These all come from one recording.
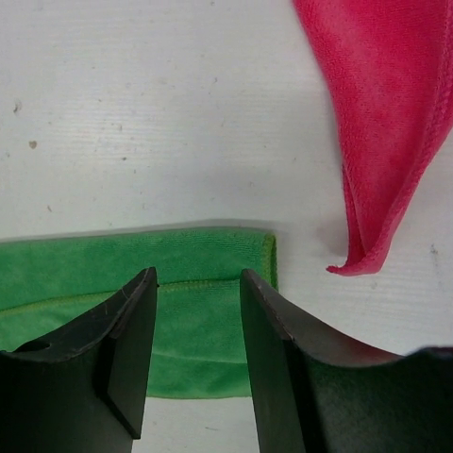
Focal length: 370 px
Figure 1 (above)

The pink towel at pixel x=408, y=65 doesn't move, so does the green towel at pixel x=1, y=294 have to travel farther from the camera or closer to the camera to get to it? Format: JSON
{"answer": "closer"}
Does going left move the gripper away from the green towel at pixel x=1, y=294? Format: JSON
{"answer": false}
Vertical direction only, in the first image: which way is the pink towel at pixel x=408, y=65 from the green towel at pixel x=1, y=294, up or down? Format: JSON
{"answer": "up"}
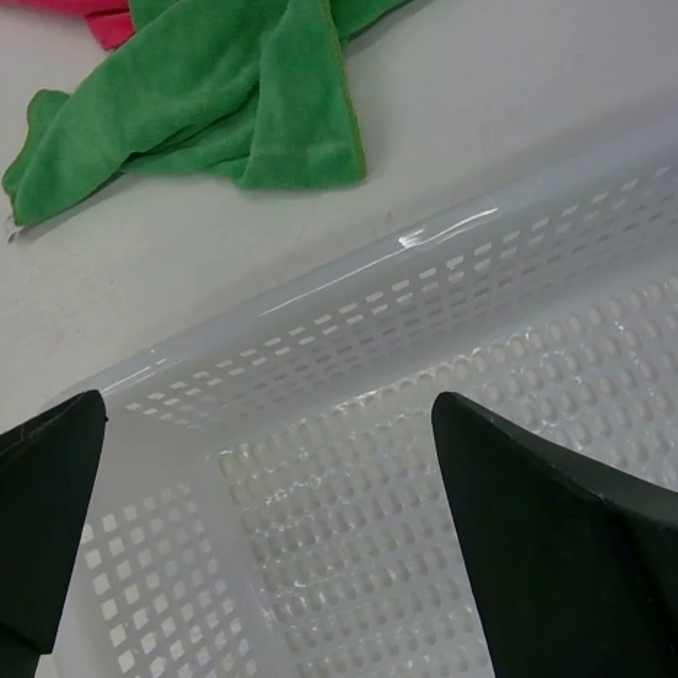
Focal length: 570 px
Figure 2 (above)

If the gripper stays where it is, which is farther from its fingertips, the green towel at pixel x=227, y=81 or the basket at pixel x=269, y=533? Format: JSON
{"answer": "green towel"}
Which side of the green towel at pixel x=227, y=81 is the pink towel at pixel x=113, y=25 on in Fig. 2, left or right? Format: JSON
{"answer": "left"}
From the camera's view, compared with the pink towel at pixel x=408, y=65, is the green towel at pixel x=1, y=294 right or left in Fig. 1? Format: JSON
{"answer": "left"}
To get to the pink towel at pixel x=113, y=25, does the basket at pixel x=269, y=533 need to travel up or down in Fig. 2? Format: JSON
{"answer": "up"}
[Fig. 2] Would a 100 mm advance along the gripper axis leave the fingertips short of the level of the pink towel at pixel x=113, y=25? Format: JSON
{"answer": true}
